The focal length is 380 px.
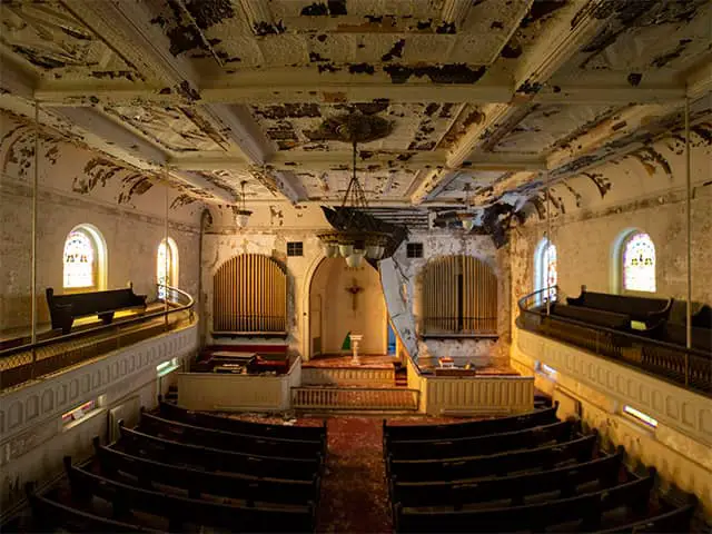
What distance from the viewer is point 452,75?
390 centimetres

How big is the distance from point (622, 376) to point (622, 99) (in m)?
4.11

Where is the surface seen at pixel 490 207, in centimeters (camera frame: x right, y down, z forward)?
(431, -191, 1235)

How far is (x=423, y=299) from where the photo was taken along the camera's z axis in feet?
44.6

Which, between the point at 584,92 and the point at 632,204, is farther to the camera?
the point at 632,204

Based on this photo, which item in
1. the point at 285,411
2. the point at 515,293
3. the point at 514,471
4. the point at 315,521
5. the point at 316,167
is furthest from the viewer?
the point at 515,293

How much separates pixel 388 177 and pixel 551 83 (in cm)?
496

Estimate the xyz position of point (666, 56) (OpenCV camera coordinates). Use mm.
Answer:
(2964, -2010, 3666)

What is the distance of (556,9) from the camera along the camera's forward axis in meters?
2.98

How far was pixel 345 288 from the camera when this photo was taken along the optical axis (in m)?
16.0

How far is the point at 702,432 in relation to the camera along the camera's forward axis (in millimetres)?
4566

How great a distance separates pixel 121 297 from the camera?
8.98m

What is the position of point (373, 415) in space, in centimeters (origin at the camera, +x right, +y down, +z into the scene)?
(43, 373, 966)

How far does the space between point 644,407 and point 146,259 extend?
1110cm

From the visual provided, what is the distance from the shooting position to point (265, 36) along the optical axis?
3.29 m

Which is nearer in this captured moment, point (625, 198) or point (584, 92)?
point (584, 92)

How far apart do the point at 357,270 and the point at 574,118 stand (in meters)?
11.3

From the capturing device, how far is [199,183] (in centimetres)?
911

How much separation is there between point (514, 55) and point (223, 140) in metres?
4.29

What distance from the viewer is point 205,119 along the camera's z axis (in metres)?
5.05

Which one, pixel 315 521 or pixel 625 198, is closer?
pixel 315 521

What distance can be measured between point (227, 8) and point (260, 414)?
9.06m

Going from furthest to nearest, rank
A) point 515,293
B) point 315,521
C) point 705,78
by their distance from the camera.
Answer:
point 515,293 → point 315,521 → point 705,78
